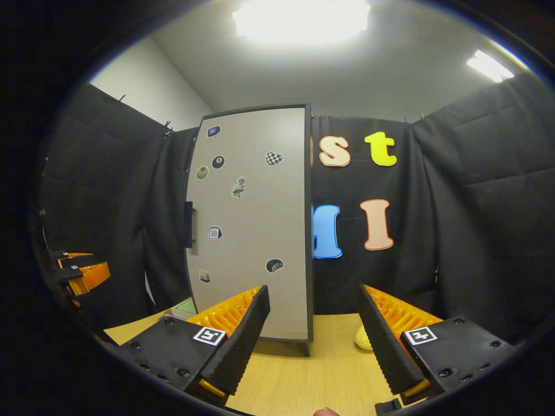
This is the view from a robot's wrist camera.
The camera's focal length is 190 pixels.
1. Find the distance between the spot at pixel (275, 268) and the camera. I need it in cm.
45.3 cm
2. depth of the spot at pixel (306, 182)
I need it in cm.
47.9 cm
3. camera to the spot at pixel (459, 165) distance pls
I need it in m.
0.555 m
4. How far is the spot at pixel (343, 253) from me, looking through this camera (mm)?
926 mm
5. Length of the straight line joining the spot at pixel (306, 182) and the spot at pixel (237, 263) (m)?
0.310 m
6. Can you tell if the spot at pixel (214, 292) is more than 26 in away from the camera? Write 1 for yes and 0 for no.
0
